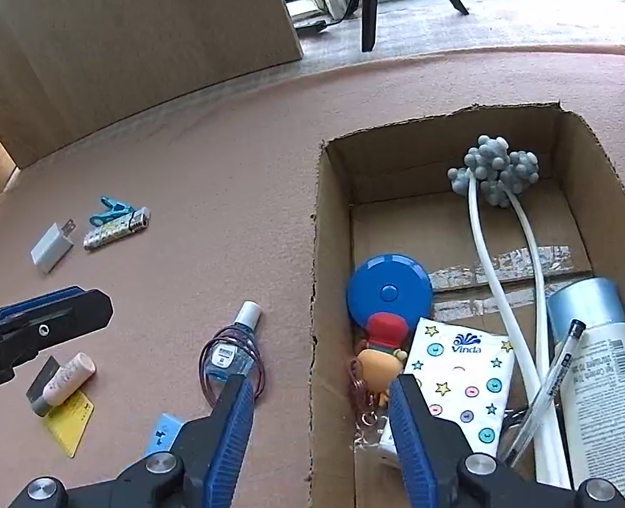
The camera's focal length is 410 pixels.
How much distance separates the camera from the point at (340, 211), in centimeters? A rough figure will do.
The point at (340, 211) has a depth from the camera of 26cm.

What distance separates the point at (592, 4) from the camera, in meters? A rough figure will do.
Relative to the camera, the point at (592, 4) sits at a depth of 0.38m.

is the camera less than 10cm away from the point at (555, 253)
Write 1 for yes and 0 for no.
0

